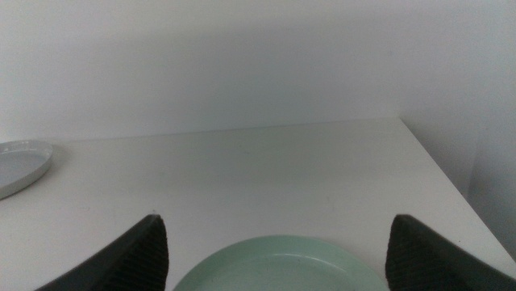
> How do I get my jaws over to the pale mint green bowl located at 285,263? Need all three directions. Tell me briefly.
2.1 centimeters right, 15.4 centimeters down and 19.2 centimeters forward in the hand's frame.
